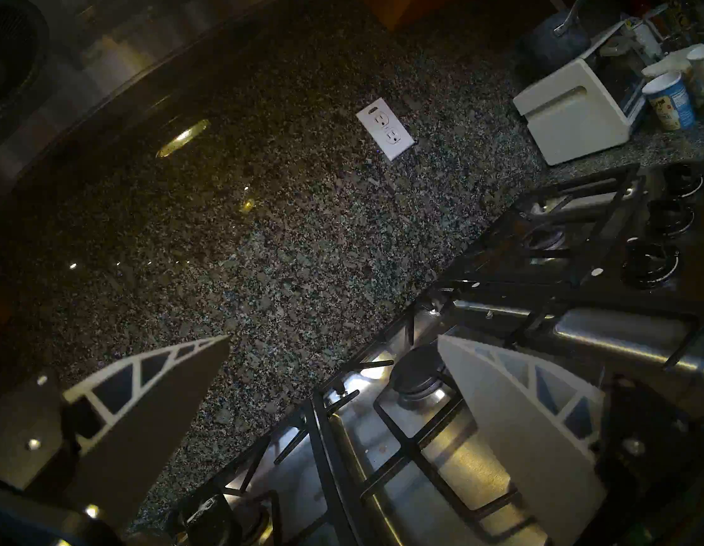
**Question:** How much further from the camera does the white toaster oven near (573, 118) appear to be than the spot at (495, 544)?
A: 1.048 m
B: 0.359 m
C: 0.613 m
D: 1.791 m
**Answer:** B

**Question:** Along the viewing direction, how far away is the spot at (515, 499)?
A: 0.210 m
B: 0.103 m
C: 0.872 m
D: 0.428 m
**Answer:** A

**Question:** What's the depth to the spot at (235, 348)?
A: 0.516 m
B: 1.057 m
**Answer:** A

